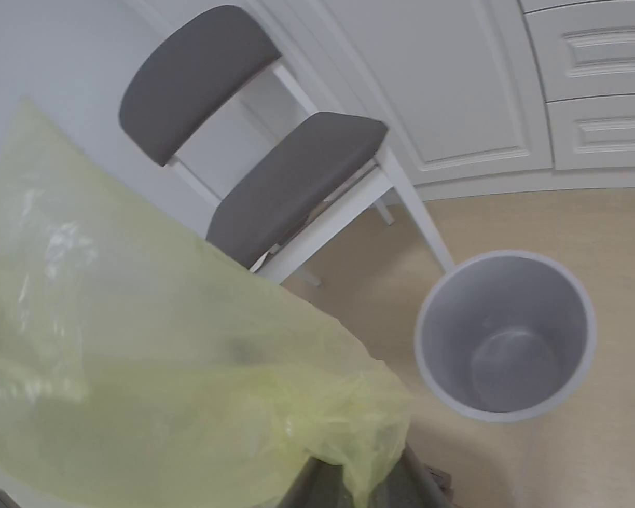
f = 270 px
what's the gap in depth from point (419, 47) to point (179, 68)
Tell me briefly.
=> Close to 7.1 cm.
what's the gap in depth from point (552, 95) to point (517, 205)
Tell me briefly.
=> Close to 22.7 cm.
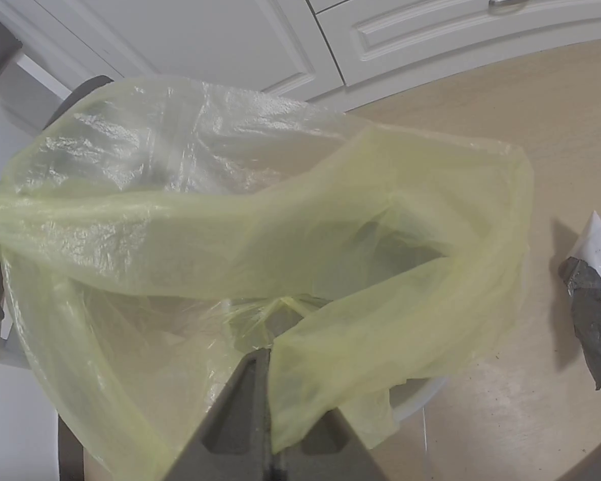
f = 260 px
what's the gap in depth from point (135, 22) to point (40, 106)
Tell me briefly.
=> Close to 8.6 cm.
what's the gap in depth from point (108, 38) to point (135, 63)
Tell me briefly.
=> Close to 6.7 cm.
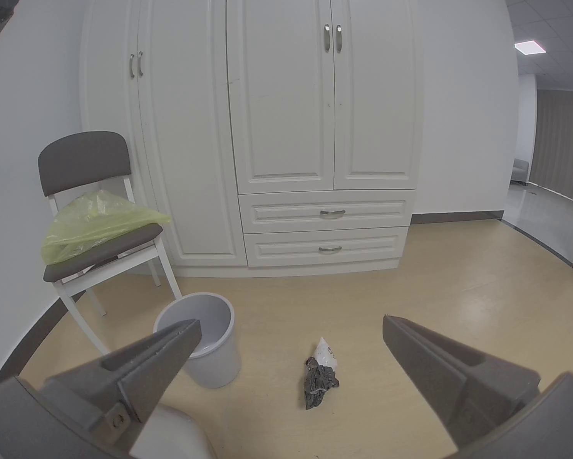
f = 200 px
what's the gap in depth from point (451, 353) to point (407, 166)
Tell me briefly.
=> Close to 70.9 cm.
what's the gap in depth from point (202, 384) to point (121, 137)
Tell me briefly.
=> Close to 14.9 cm.
